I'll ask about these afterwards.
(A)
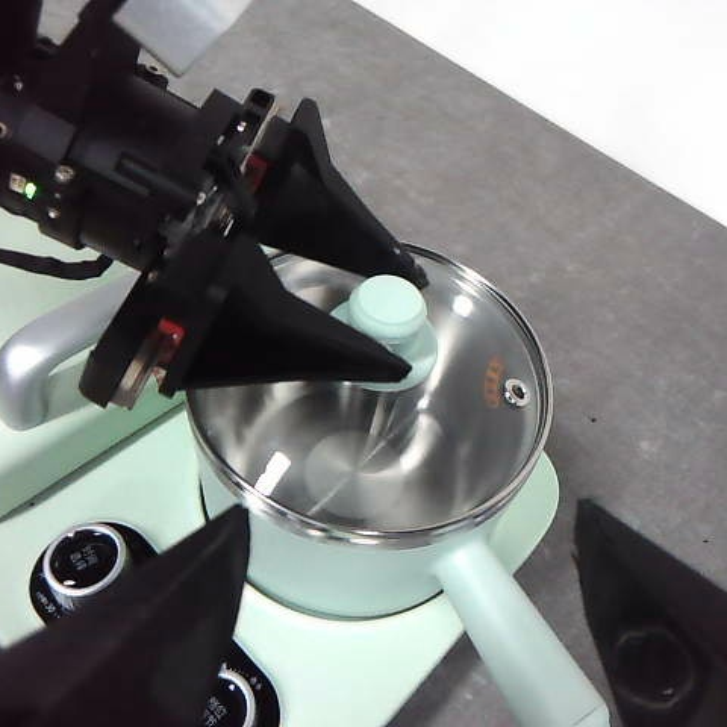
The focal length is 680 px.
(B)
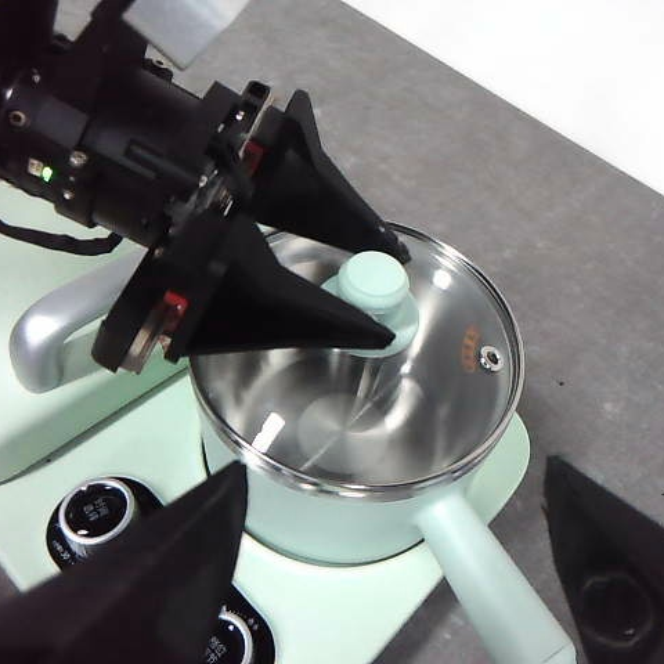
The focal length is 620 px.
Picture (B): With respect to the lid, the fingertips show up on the left side of the frame.
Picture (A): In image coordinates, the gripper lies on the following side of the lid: left.
